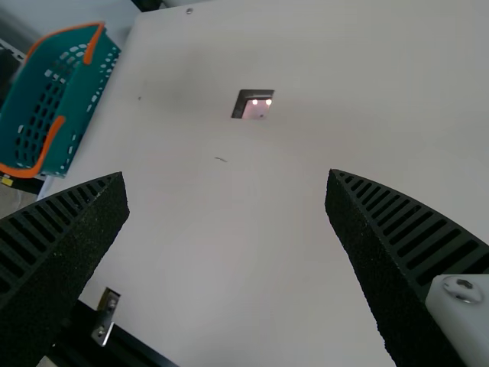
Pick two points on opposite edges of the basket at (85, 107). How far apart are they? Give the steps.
Real size ≈ 39.7 cm
Edges: (17, 177), (85, 24)
Apparent size = √((85 - 17)² + (177 - 24)²) = 167 px
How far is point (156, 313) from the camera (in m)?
0.426
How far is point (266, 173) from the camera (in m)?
0.414
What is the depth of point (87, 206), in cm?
9.3
